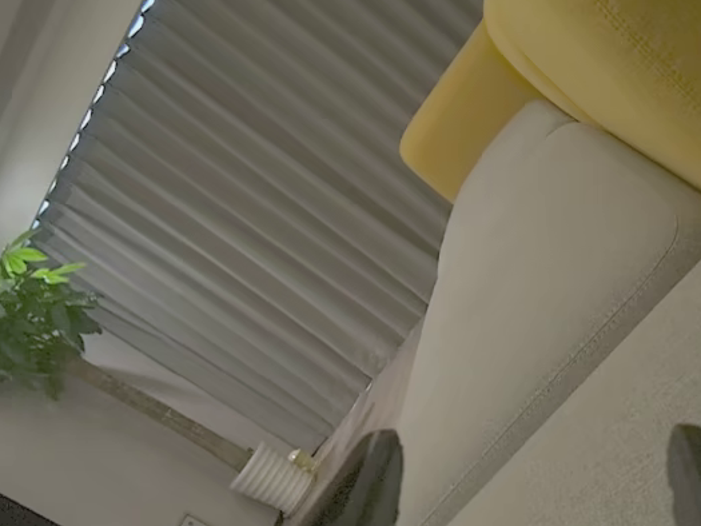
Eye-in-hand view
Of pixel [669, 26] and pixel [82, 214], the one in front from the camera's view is pixel [669, 26].
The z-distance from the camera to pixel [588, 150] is 1.12 m.
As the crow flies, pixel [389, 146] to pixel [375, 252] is 0.62 m.
